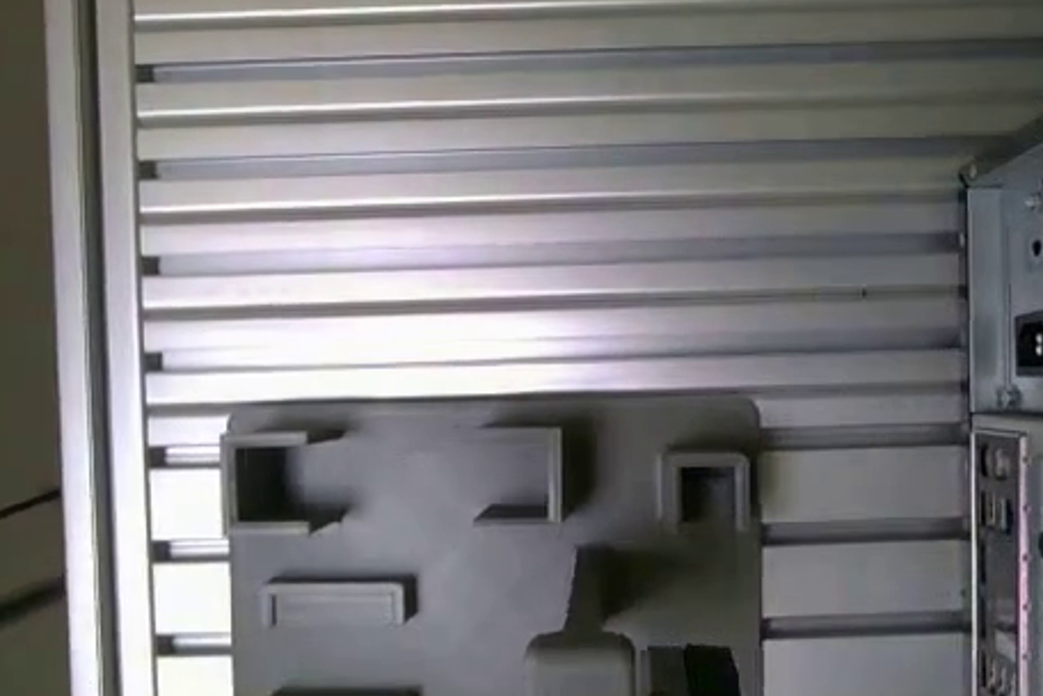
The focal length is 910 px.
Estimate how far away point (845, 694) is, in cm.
37.6
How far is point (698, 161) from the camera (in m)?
0.370
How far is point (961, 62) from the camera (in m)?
0.368
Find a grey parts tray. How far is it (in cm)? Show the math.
Position in the image: (460, 571)
Edge pixels: (234, 620), (757, 597)
Apparent size = √((757 - 234)² + (620 - 597)²) = 524 px
Physical size ≈ 21.4 cm
Distance = focal length × physical size / apparent size = 910 × 21.4 / 524 = 37.2 cm
